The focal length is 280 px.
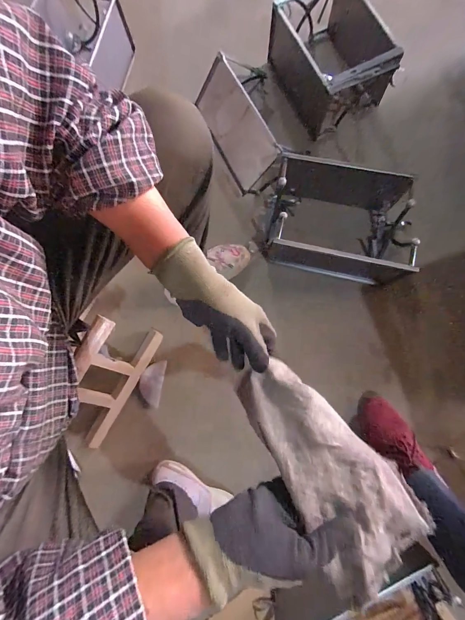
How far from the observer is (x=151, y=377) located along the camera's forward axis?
2.356 feet

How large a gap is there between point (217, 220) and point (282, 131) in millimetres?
379

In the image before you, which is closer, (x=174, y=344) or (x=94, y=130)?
(x=94, y=130)

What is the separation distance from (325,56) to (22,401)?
1253 mm

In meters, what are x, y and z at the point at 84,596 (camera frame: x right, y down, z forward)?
(-0.116, 0.225, 0.219)

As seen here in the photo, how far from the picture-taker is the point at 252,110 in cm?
68.8

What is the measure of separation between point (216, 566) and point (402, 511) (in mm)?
183

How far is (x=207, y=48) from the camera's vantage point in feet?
3.653

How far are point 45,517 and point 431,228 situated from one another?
128.3cm

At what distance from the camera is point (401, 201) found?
2.339 feet

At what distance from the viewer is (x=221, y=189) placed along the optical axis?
2.700ft

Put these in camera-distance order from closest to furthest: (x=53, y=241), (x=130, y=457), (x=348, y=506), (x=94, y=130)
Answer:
(x=94, y=130) → (x=348, y=506) → (x=53, y=241) → (x=130, y=457)

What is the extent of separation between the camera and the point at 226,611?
2.065 ft

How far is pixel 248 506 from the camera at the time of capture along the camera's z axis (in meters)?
0.270

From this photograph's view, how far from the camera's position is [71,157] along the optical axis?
0.799 ft

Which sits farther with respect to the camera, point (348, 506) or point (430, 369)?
point (430, 369)

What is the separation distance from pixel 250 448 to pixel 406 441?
1.180ft

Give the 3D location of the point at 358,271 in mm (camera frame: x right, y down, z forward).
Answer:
(335, -103, 738)

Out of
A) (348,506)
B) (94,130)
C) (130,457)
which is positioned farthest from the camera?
(130,457)

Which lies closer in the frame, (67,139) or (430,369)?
(67,139)

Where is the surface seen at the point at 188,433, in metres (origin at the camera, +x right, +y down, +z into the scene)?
(-0.117, 0.327, 0.739)

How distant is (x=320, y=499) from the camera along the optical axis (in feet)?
0.910

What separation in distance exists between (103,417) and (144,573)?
50.9cm
